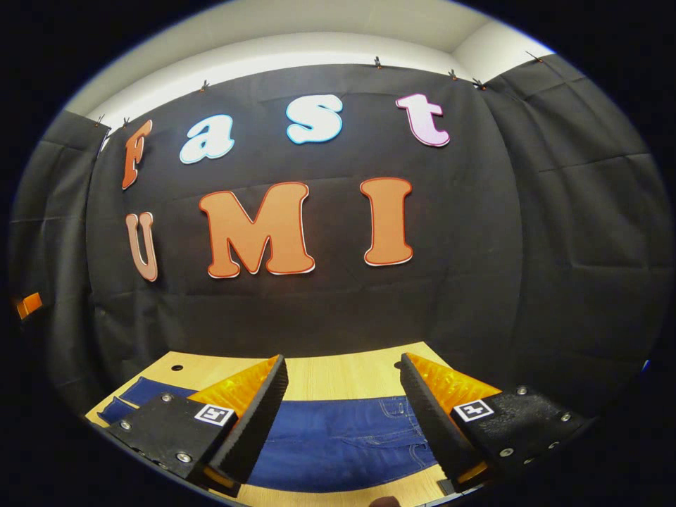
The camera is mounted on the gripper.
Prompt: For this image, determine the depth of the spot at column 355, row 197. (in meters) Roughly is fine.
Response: Maybe 0.66 m.

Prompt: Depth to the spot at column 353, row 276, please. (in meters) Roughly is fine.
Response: Depth: 0.71 m.

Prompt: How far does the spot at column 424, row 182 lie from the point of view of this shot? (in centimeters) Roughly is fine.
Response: Maybe 67 cm.

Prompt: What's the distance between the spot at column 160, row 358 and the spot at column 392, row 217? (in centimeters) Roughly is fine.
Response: Close to 113 cm.

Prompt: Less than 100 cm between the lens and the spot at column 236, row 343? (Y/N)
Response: Y

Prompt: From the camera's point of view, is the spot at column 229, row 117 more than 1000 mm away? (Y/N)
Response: N

